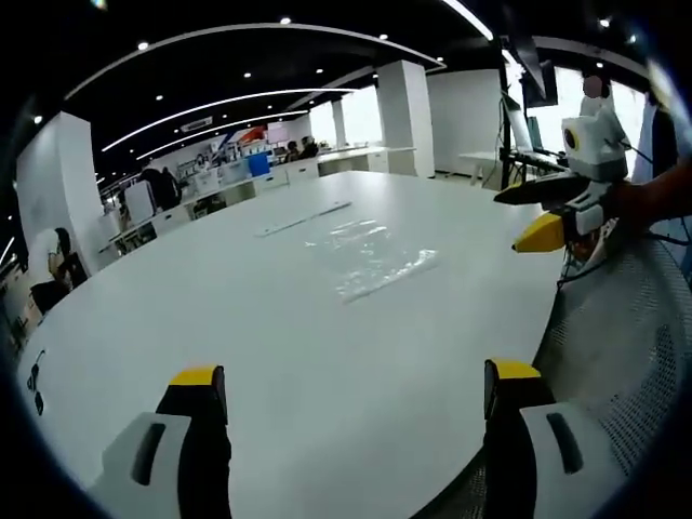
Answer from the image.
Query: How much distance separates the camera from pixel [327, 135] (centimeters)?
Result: 615.8
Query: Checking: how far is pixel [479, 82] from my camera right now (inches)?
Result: 113.7
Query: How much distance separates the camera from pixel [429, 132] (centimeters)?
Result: 385.2
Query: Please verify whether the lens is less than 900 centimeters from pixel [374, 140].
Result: Yes.
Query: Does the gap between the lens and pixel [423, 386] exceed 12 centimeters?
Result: Yes.
